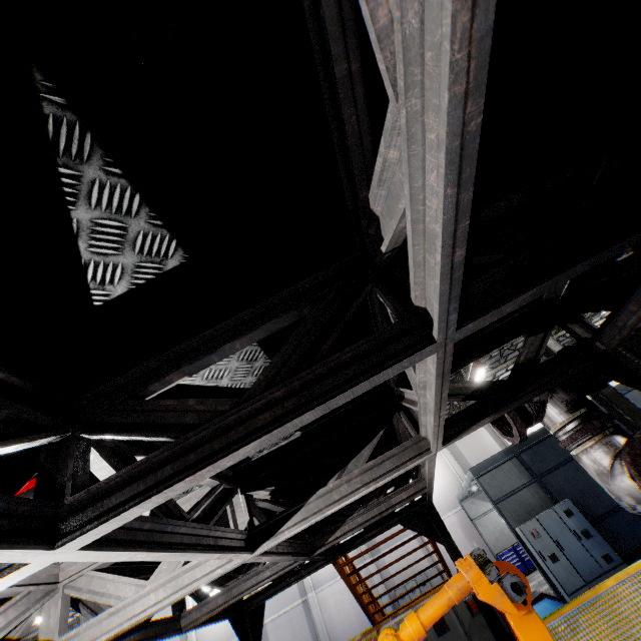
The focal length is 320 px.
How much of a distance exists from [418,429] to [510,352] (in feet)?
63.9

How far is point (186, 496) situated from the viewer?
11.2 ft

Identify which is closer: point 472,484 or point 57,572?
point 57,572

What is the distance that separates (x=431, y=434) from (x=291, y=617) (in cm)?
2422

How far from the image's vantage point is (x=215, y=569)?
2957 mm

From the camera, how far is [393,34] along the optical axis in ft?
2.62

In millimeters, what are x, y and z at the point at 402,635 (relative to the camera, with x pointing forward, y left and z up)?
(2881, -734, -2831)

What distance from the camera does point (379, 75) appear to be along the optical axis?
1.36 m

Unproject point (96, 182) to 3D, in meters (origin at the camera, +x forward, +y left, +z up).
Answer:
(1.22, 0.85, 0.52)

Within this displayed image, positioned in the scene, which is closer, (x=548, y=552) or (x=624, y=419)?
(x=624, y=419)

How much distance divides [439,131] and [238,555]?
3.31m

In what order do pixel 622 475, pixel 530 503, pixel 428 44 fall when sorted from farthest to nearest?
1. pixel 530 503
2. pixel 622 475
3. pixel 428 44

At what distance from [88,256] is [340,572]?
818 cm

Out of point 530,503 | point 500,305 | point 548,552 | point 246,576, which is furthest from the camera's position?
point 530,503

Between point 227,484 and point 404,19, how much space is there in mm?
3526

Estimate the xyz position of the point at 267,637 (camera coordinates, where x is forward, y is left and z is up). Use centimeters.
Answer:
(1928, 316, -1907)

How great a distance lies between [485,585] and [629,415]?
323 inches

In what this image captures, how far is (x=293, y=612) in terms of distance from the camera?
19641 mm

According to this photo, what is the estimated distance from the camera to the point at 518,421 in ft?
10.2

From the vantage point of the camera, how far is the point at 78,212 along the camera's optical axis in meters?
1.27

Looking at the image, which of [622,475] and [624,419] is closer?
[622,475]

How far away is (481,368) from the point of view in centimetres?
1488

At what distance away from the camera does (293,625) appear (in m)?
19.3
